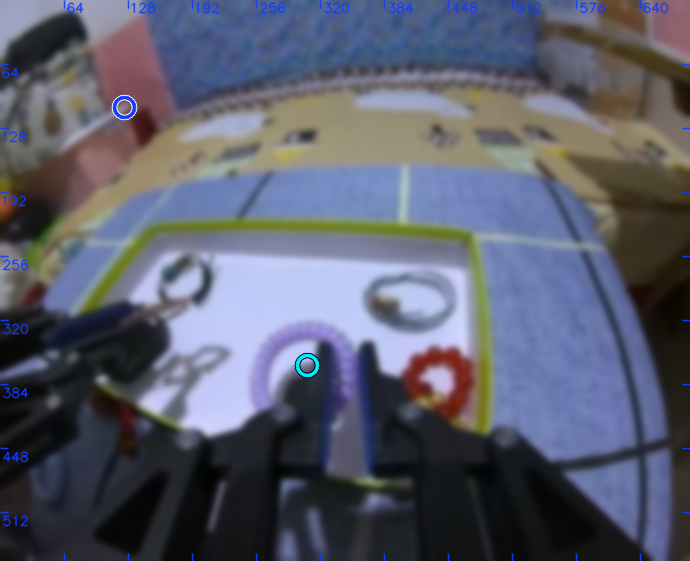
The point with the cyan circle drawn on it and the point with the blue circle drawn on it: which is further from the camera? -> The point with the blue circle drawn on it
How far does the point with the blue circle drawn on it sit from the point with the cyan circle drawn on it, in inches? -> 49.9 in
